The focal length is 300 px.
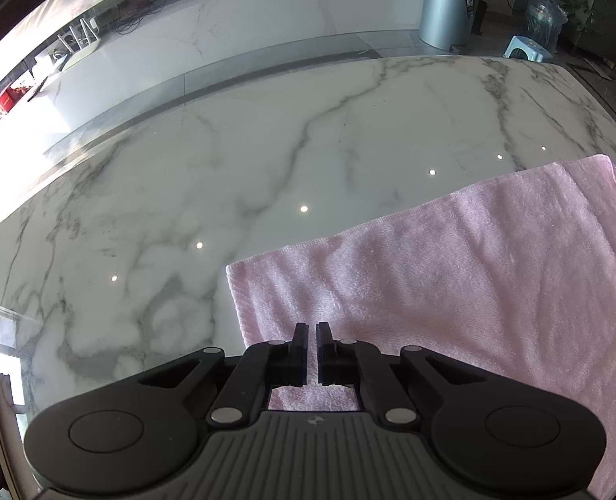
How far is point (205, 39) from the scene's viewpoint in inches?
37.28

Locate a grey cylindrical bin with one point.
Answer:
(445, 18)

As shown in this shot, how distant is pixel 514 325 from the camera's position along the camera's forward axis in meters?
0.173

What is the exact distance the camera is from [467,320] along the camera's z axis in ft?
0.588

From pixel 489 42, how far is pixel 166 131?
5.929 feet

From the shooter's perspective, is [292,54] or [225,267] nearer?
[225,267]

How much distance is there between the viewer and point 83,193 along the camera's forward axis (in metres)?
0.260

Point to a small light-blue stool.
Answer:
(526,47)

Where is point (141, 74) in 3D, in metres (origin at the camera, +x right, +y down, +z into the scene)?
(-0.714, -0.759, 0.965)

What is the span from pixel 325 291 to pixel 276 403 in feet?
0.260

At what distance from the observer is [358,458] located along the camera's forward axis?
0.046 meters

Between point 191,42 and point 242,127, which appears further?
point 191,42

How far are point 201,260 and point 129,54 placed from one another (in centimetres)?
122.5

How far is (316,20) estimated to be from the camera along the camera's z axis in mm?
1013

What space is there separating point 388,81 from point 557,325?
300 mm

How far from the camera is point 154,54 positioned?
914mm

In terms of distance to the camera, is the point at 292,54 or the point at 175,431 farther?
the point at 292,54

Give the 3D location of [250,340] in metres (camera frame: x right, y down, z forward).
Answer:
(-0.037, 0.058, 0.184)

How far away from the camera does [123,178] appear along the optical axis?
0.260 meters
